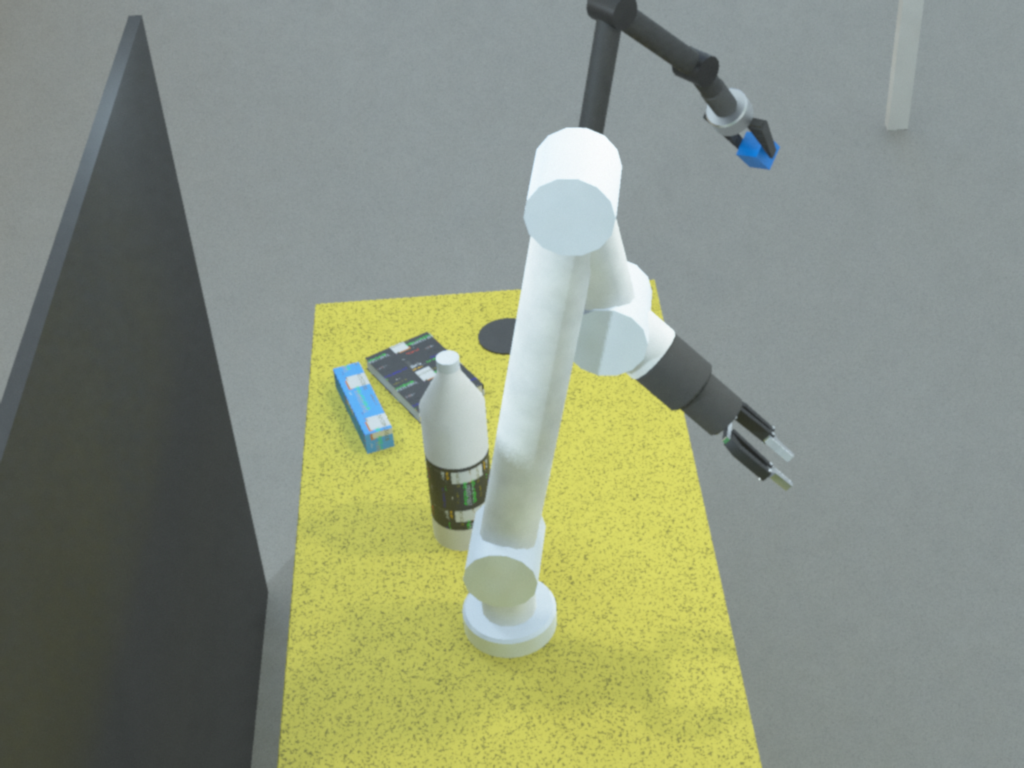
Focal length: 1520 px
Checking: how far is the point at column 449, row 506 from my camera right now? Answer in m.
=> 2.08 m
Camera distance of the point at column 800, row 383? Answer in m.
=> 3.50 m
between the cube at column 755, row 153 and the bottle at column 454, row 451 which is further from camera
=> the cube
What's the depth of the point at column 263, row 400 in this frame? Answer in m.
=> 3.55 m
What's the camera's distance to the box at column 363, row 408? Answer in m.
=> 2.33 m
